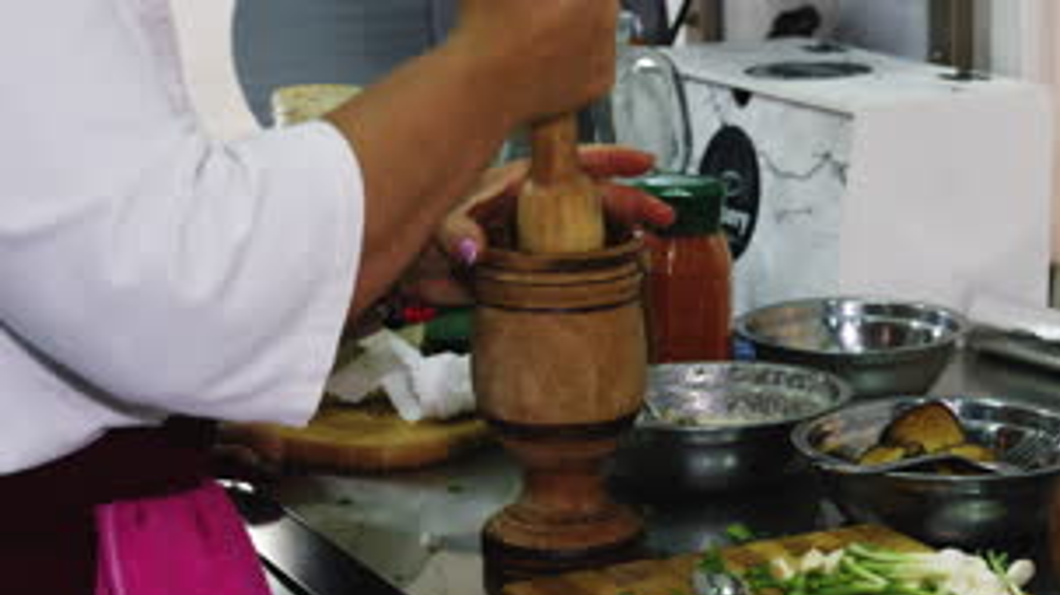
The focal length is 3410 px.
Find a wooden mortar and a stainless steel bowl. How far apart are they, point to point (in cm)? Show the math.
Wooden mortar: pixel (557, 365), depth ≈ 219.6 cm
Stainless steel bowl: pixel (946, 495), depth ≈ 228.6 cm
Gap across the image ≈ 26.7 cm
Depth gap = 228.6 − 219.6 = 9.0 cm
Total distance = √(gap across the image² + depth gap²) = √(26.7² + 9.0²) = 28.2 cm
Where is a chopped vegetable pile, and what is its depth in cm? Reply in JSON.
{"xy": [914, 586], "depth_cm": 213.6}
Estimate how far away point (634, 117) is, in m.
2.99
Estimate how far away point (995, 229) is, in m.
3.01
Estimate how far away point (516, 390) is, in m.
2.21
